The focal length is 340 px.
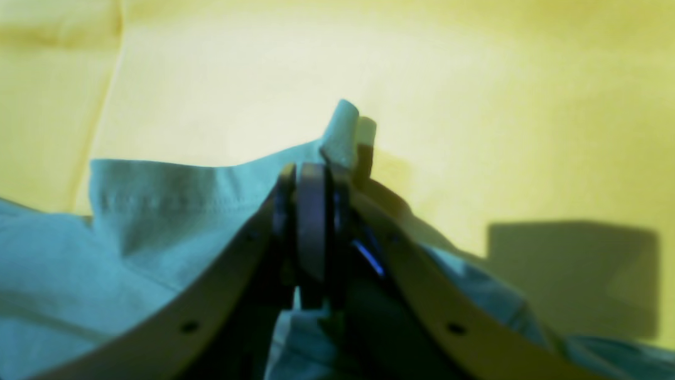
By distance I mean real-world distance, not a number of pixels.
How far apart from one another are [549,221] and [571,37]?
6.7 centimetres

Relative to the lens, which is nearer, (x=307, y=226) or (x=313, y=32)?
(x=307, y=226)

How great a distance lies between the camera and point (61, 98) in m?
0.190

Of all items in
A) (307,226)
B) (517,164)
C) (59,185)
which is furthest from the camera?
(59,185)

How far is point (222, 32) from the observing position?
0.165 m

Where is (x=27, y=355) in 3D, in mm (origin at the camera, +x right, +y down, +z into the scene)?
(-147, 78, 150)

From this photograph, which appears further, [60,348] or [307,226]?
[60,348]

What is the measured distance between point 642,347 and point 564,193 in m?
0.051

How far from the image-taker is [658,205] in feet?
0.376

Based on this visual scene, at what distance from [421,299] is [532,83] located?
10.2 cm

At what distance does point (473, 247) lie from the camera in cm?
12.5

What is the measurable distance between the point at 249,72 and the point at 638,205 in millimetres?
155

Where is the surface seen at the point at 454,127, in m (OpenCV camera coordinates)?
(0.044, -0.024, 0.134)

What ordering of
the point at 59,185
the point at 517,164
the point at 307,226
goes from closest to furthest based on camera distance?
the point at 307,226 < the point at 517,164 < the point at 59,185

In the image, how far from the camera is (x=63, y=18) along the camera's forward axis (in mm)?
197

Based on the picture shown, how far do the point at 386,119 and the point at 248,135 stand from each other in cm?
6.0

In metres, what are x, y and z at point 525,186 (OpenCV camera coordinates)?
(0.066, -0.001, 0.125)

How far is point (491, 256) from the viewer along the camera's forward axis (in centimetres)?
12.3

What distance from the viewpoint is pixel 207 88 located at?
0.162m

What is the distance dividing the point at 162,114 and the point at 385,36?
11.2 centimetres

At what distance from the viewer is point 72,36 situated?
0.194 m

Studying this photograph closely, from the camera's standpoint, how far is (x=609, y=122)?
0.122m

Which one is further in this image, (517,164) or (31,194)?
(31,194)
